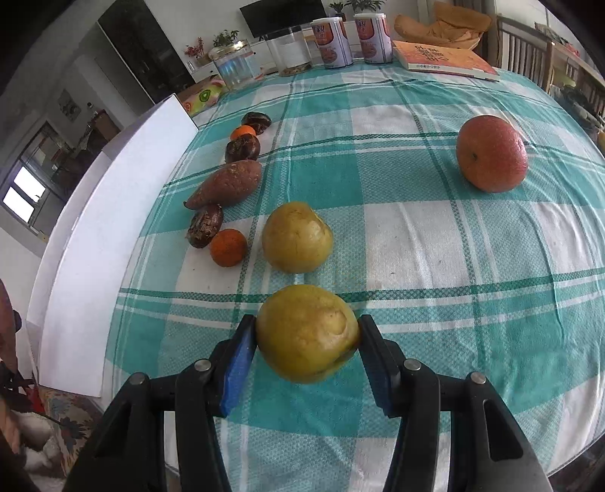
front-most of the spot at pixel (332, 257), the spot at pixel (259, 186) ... the spot at pixel (332, 257)
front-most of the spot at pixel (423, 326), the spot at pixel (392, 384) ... the spot at pixel (392, 384)
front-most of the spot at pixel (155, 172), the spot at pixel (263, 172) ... the spot at pixel (263, 172)
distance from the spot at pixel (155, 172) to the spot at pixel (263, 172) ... 7.9 inches
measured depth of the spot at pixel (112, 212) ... 8.8 inches
